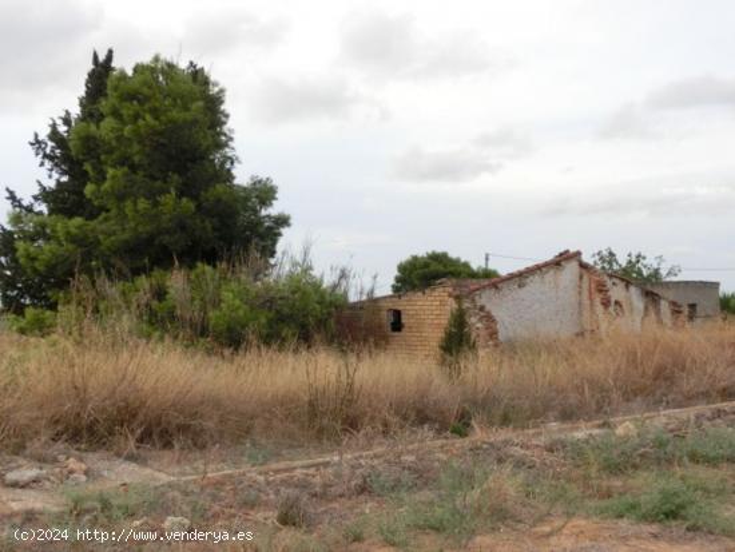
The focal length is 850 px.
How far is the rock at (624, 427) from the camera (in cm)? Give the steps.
Edges: (614, 431), (637, 430)
Real size ~ 25.3 cm
Size in the image = sqrt((637 - 614)**2 + (431 - 430)**2) = 23 px
Distance = focal length * real size / size in the image = 850 * 25.3 / 23 = 935.0 cm
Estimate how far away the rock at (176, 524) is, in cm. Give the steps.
Edges: (162, 524), (191, 524)
Real size ~ 18.4 cm
Size in the image = 191 - 162 = 29 px
Distance = focal length * real size / size in the image = 850 * 18.4 / 29 = 539.3 cm
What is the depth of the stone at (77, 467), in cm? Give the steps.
Edges: (64, 466), (87, 466)
Real size ~ 19.2 cm
Size in the image = 87 - 64 = 23 px
Distance = focal length * real size / size in the image = 850 * 19.2 / 23 = 709.6 cm
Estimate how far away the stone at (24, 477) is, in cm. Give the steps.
Edges: (2, 477), (45, 477)
Real size ~ 32.9 cm
Size in the image = 45 - 2 = 43 px
Distance = focal length * real size / size in the image = 850 * 32.9 / 43 = 650.3 cm
